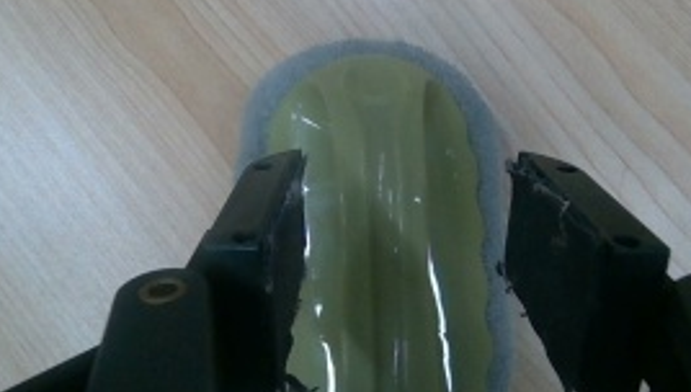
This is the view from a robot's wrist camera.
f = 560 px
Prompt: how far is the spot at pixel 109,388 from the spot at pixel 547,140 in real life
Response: 16.8 cm.

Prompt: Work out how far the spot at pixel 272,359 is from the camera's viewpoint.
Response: 7.9 cm.

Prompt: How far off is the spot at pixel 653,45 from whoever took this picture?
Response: 19.7 cm.

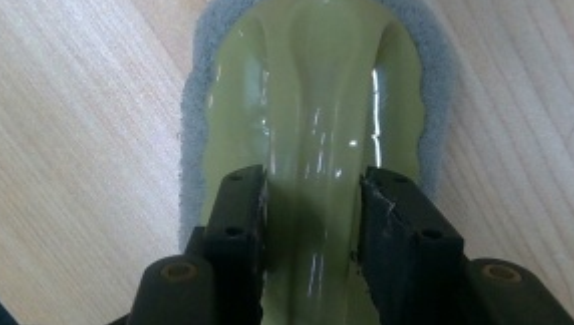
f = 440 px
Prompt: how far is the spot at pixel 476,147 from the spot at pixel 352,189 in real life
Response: 7.8 cm.

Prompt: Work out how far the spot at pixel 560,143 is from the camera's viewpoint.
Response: 15.2 cm.

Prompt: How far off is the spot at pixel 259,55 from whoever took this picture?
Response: 10.0 cm.

